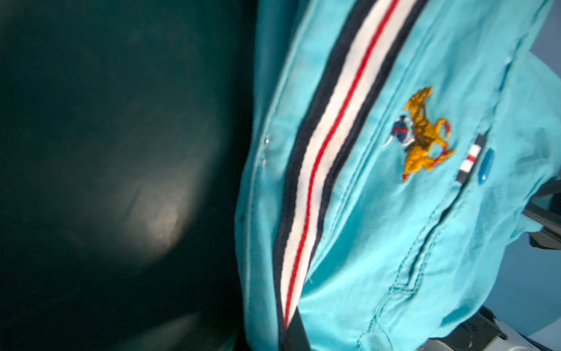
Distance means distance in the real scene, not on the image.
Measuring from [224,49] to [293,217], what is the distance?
2.33 inches

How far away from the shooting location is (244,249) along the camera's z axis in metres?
0.076

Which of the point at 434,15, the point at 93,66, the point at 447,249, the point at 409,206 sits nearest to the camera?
the point at 93,66

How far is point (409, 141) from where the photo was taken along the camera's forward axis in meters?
0.079

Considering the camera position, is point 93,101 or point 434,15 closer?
point 93,101

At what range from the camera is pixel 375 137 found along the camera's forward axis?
73 mm

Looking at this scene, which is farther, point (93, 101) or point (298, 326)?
point (298, 326)

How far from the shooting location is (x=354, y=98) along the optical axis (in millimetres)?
66

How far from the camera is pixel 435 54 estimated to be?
71 mm

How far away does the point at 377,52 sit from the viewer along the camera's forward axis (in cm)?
6.3

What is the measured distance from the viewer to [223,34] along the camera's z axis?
0.053 meters

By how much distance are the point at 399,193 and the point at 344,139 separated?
0.040 meters

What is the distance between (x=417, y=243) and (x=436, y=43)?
9.2cm

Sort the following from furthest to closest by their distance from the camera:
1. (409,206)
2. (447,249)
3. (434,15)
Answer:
1. (447,249)
2. (409,206)
3. (434,15)

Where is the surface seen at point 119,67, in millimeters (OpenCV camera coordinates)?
(-37, -23, 46)

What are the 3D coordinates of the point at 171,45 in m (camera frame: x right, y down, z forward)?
(-0.027, -0.030, 0.049)

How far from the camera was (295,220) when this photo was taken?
0.083 metres

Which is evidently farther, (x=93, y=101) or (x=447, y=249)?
(x=447, y=249)

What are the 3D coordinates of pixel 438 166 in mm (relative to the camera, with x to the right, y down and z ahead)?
(72, -4, 92)

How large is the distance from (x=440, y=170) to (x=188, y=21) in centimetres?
11.2

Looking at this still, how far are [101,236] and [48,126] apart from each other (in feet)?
0.096

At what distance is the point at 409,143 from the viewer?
0.263 ft
